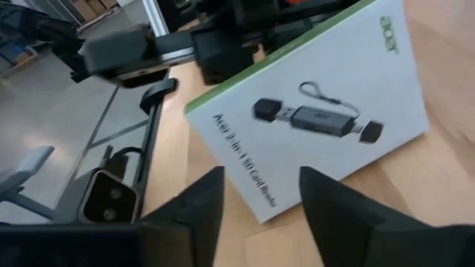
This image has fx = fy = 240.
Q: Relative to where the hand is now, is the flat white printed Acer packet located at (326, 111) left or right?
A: right
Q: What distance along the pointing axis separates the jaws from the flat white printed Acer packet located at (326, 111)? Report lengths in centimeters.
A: 2.1cm
